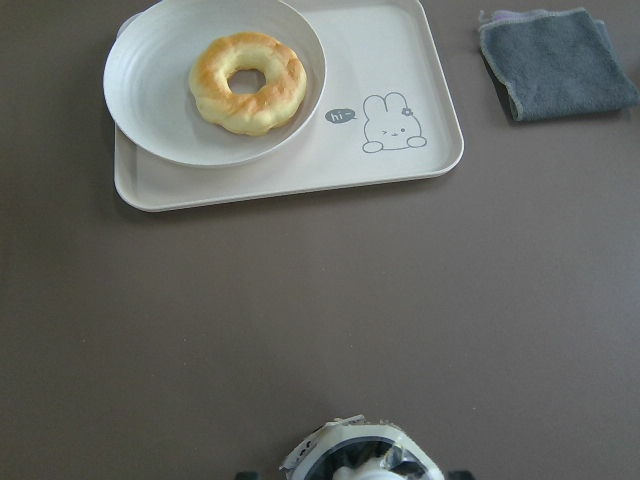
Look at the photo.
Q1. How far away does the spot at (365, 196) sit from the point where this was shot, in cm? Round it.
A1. 41 cm

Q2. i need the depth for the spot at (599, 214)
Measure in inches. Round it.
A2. 16 in

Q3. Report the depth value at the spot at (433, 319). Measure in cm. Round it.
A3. 37 cm

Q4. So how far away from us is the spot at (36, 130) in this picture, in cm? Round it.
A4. 42 cm

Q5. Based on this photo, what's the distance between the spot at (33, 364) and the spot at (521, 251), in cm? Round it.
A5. 40 cm

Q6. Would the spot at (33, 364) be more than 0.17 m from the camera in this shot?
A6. Yes

